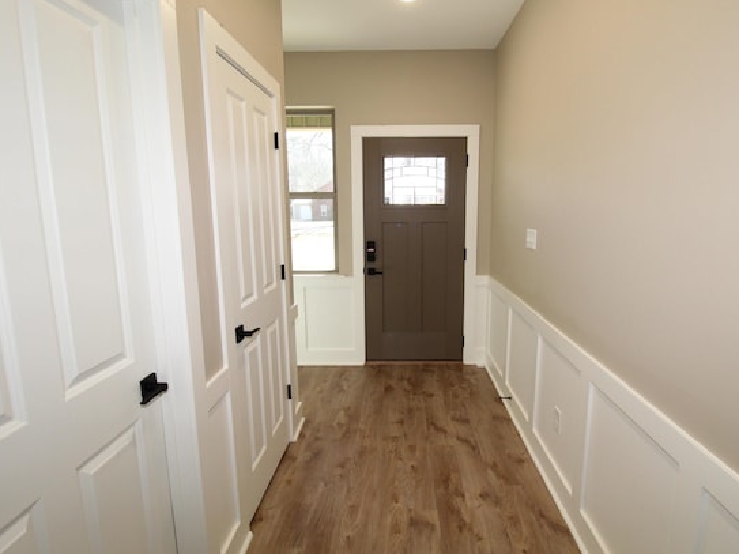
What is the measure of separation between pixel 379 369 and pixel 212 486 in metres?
2.31

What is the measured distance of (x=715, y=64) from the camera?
96 cm

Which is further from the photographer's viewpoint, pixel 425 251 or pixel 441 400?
pixel 425 251

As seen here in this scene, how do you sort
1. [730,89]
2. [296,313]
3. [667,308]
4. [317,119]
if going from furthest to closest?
[317,119]
[296,313]
[667,308]
[730,89]

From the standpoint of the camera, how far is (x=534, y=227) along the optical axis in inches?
93.8

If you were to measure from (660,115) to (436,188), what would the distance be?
2.42m

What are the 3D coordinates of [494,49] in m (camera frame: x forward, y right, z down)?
(3.33, 1.07, -1.93)

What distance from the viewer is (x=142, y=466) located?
125 centimetres

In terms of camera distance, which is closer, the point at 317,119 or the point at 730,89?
the point at 730,89

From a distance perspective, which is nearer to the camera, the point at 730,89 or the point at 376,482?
the point at 730,89

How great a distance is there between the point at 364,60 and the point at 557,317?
8.93 ft

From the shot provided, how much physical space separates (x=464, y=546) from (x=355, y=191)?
274 centimetres

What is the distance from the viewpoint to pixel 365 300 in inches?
147

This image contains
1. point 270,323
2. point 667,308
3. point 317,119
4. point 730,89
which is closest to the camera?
point 730,89

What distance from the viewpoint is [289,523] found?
192 cm

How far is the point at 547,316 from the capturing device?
2.15 m

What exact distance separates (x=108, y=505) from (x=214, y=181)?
1.06 metres

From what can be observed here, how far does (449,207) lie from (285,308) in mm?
1877

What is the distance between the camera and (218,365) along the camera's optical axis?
5.11 ft

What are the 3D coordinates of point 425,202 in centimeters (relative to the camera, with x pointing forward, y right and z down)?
(357, 51, -68)

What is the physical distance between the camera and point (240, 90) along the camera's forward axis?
5.79 feet

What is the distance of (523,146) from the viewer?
2609mm

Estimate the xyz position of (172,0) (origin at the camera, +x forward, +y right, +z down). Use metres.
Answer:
(1.23, -0.58, -0.82)
